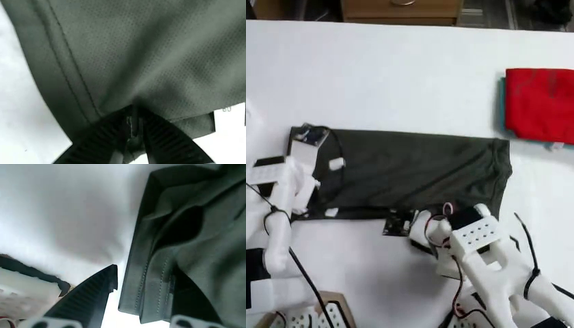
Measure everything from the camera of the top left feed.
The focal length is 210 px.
the white tag at (229, 113) distance from lens	5.0 in
the white tag at (229, 113) width	0.7 in
